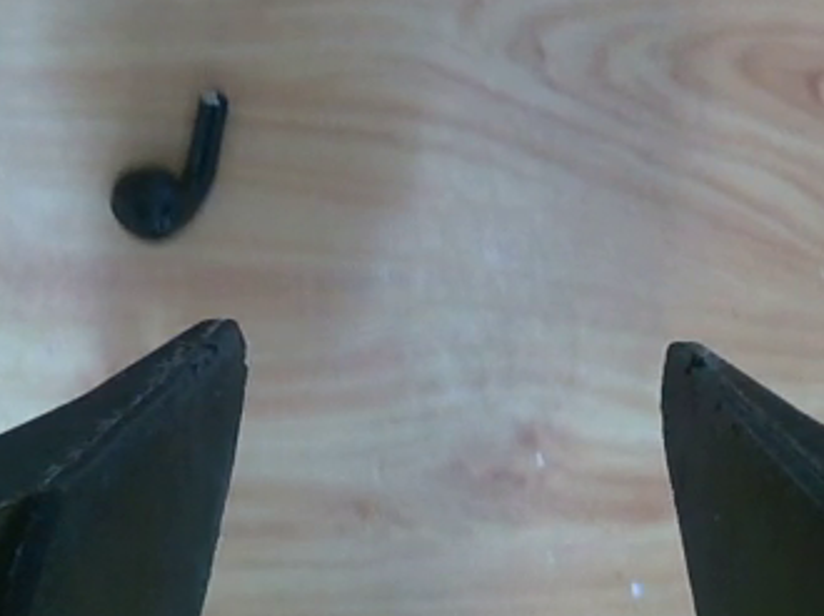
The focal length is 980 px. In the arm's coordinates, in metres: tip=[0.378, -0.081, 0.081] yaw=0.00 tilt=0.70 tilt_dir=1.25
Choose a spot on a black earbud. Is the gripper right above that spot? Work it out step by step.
Black earbud: at (161, 200)
Going straight down, the gripper lands at: (369, 252)
Offset right in the picture ~ -0.043 m
Offset up in the picture ~ 0.014 m
Picture right, in the arm's axes = (cos(yaw), sin(yaw)) = (cos(0.00), sin(0.00)) = (1.000, 0.000)
Picture up, in the arm's axes = (-sin(yaw), cos(yaw)) = (0.000, 1.000)
Move = offset right * picture right + offset up * picture up = -0.043 * (1.000, 0.000) + 0.014 * (0.000, 1.000) = (-0.043, 0.014) m
New position = tip + move = (0.378, -0.081) + (-0.043, 0.014) = (0.335, -0.067) m
Length of the move = sqrt((-0.043)**2 + 0.014**2) = 0.045 m
Lined up (within 0.02 m)? 0.045 >= 0.02, so no
